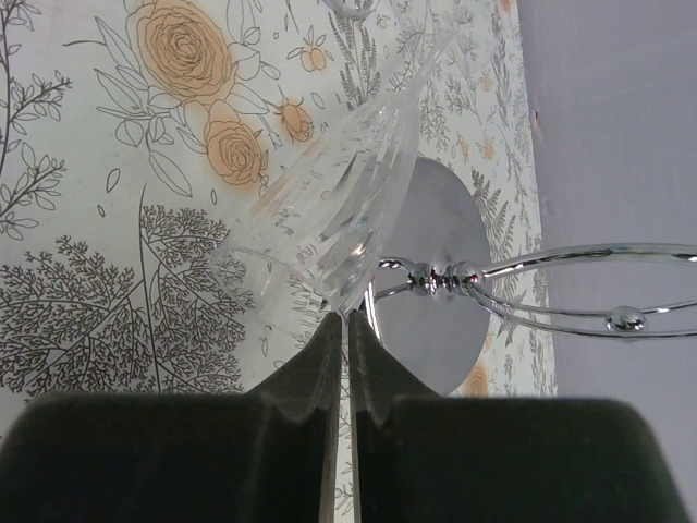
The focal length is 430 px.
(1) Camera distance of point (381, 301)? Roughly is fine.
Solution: I'd say 22 cm.
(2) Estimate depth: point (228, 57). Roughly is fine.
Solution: Approximately 17 cm.
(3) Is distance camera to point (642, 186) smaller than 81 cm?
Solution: yep
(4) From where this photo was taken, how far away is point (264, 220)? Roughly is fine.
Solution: It's about 18 cm away.
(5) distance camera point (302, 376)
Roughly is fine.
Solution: Looks like 9 cm.
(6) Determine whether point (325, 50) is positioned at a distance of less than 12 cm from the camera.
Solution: nope
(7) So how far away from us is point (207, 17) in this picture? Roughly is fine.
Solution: About 17 cm.
